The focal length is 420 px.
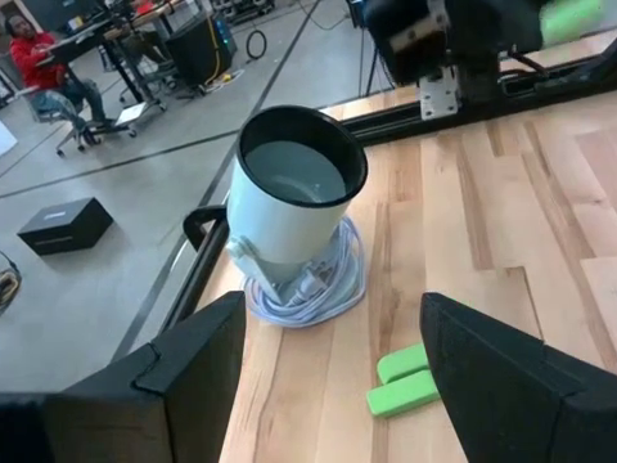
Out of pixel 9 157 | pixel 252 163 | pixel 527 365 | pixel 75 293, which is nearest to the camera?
pixel 527 365

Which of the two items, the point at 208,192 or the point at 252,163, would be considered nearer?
the point at 252,163

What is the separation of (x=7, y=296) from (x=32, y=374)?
91.4cm

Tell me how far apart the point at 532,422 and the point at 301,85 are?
3.707 m

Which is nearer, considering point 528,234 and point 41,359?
point 528,234

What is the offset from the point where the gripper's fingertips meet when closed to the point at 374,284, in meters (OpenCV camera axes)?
(0.062, 0.035, 0.325)

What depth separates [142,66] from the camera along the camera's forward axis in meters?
4.220

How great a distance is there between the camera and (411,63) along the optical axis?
0.303 m

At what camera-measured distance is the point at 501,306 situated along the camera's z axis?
36.5 centimetres

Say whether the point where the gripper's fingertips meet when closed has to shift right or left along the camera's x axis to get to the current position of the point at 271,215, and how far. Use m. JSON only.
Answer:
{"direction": "left", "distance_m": 0.037}

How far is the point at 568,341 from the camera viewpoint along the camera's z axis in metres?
0.322

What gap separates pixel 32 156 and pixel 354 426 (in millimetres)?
5207

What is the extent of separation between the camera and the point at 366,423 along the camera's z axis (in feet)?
1.078

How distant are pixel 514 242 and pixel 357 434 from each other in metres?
0.236

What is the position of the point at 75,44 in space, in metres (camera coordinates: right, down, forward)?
(-2.005, -1.606, 3.493)

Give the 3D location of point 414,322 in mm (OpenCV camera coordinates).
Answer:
(96, 83, 383)

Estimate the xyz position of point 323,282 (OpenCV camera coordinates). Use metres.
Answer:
(0.014, 0.051, 0.419)

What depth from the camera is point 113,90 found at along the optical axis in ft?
14.871

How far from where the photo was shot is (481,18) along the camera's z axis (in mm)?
269

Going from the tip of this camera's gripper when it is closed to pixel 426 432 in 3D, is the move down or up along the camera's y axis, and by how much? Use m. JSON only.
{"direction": "down", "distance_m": 0.129}

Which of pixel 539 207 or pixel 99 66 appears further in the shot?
pixel 99 66

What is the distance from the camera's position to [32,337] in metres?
2.151

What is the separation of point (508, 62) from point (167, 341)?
2.361ft

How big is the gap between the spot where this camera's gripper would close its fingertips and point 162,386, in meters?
0.057

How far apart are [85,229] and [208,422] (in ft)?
9.527

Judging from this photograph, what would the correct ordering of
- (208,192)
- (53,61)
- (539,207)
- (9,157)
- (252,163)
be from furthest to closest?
(9,157) → (53,61) → (208,192) → (539,207) → (252,163)

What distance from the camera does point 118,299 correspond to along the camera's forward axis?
2.149 metres
